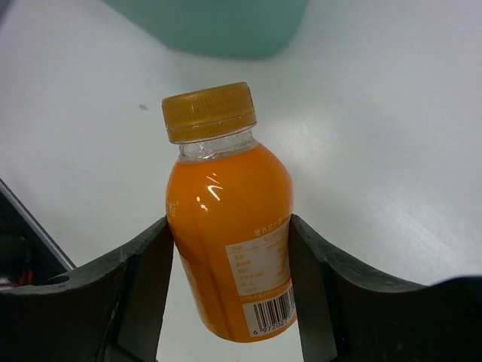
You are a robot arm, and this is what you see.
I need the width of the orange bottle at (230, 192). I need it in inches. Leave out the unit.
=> 2.1
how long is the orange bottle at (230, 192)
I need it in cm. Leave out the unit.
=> 11.0
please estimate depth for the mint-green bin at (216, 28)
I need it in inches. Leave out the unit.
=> 12.2
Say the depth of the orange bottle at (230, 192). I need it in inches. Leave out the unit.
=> 4.4
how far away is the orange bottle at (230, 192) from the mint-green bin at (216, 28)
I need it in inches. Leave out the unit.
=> 10.1
